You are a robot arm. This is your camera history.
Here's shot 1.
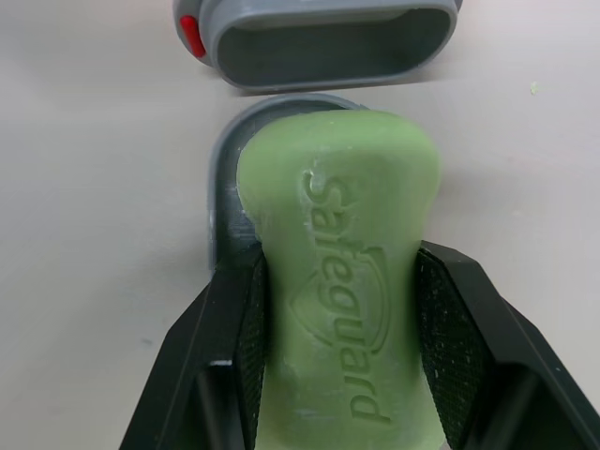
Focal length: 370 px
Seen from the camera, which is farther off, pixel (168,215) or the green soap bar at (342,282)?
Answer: pixel (168,215)
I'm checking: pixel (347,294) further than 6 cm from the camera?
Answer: yes
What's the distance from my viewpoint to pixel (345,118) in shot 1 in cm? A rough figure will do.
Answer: 8 cm
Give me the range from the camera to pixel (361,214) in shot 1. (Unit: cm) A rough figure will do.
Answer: 8 cm
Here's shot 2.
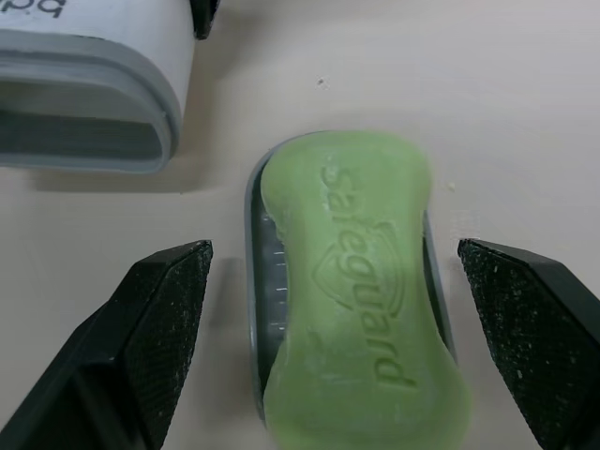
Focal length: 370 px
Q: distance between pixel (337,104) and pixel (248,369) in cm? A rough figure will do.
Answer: 9 cm
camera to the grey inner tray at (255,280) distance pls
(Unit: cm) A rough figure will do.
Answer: 11 cm
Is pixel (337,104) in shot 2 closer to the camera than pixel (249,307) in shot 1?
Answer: no
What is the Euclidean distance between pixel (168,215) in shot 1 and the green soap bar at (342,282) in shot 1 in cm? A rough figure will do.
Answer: 6 cm
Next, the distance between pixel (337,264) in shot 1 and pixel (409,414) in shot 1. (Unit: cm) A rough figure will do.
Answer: 4 cm
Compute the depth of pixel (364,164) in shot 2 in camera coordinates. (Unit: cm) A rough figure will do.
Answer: 10 cm
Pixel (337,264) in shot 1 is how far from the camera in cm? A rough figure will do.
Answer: 8 cm
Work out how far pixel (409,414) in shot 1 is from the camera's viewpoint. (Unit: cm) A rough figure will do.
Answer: 8 cm
